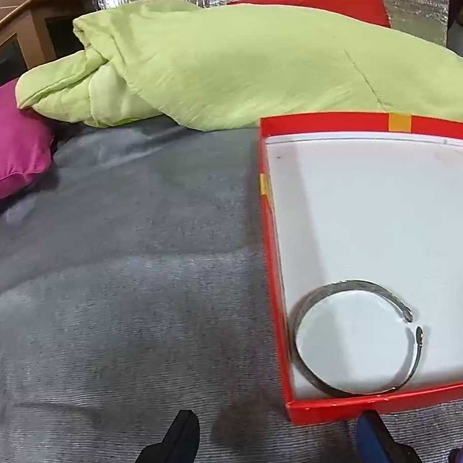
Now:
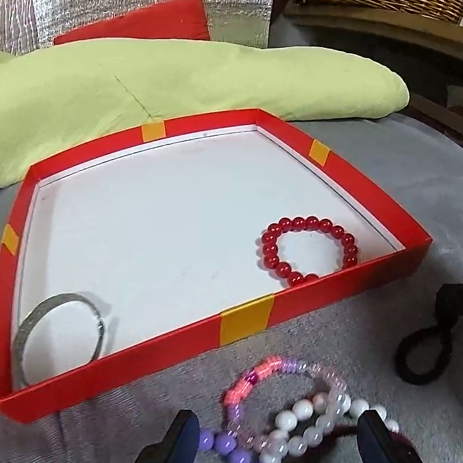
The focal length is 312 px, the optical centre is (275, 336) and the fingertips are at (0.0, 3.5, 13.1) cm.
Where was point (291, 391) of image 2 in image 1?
out of view
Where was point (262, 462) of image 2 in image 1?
out of view
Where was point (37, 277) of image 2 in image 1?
[303, 242]
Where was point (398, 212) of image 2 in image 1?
out of view
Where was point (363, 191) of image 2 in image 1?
out of view
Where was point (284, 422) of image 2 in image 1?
out of view
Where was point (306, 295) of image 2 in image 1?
out of view
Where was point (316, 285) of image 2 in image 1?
out of view
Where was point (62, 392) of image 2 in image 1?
[398, 404]
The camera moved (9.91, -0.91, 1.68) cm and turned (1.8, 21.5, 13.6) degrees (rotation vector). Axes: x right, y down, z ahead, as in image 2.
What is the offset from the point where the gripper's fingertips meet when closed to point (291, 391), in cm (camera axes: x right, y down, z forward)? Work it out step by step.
Same point in image 1: out of view, so can't triangulate
Depth ≈ 14.7 cm
Right of the camera = (x - centre x) × depth / focal length = (291 - 275) × 14.7 / 312 = 0.8 cm
Down from the camera = (y - centre y) × depth / focal length = (391 - 336) × 14.7 / 312 = 2.6 cm
From the fingertips = (right, down, depth) - fingertips = (0.8, 2.6, 14.7) - (0.0, 3.5, 13.1) = (0.8, -0.9, 1.6) cm
Between the fingers? no
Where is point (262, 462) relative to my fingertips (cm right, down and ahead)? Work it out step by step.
Same point in image 1: out of view, so can't triangulate
Depth ≈ 12.4 cm
Right of the camera ≈ -0.6 cm
Down from the camera ≈ 5.3 cm
From the fingertips = (right, down, depth) - fingertips = (-0.6, 5.3, 12.4) - (0.0, 3.5, 13.1) = (-0.6, 1.8, -0.7) cm
Between the fingers? maybe
